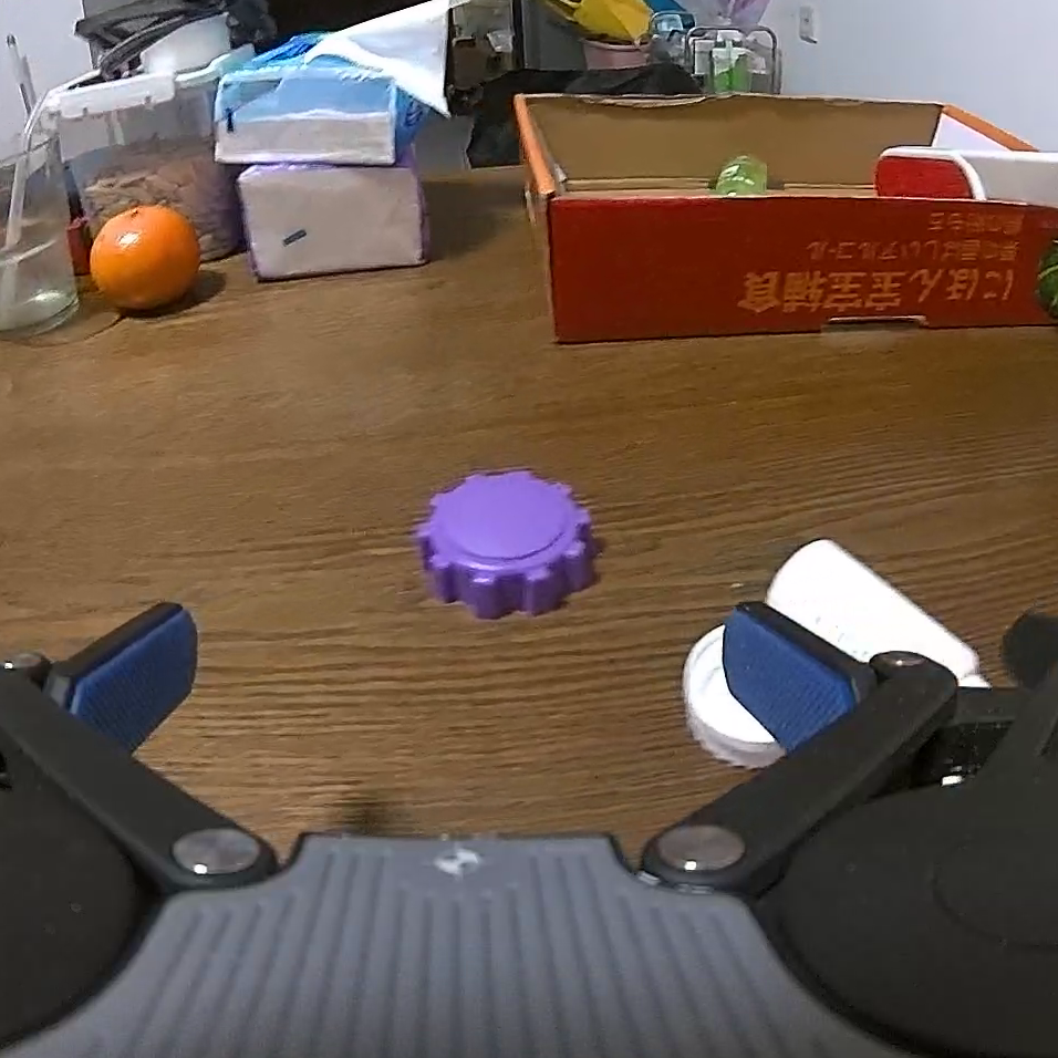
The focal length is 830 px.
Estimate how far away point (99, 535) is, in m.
0.287
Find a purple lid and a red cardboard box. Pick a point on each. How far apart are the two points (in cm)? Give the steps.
Purple lid: pixel (506, 539), depth ≈ 24.7 cm
Red cardboard box: pixel (646, 255), depth ≈ 35.3 cm
Gap across the image ≈ 12.6 cm
Depth gap = 35.3 - 24.7 = 10.6 cm
Distance = sqrt(gap across the image^2 + depth gap^2) = sqrt(12.6^2 + 10.6^2) = 16.5 cm
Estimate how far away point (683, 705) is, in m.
0.210
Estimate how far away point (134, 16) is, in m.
0.444
